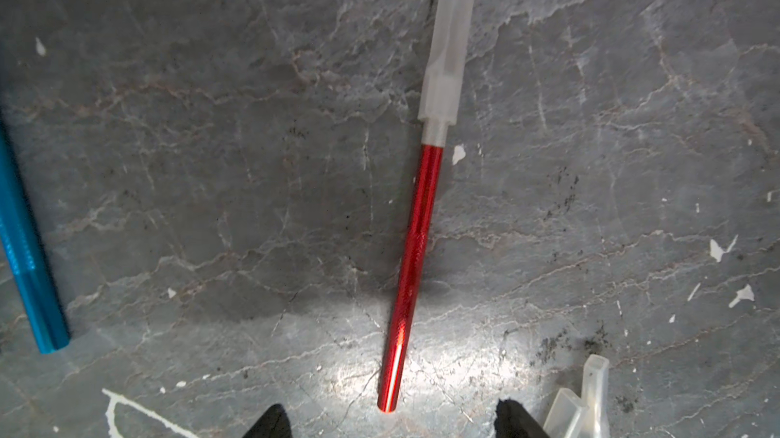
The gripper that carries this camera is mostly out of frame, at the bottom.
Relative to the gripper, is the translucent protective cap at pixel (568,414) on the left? no
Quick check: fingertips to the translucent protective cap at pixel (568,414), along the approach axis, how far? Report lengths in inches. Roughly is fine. It's 1 inch.
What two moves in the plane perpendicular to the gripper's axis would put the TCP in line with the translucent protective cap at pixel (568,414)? Shift 2.7 inches to the right and 1.1 inches down.
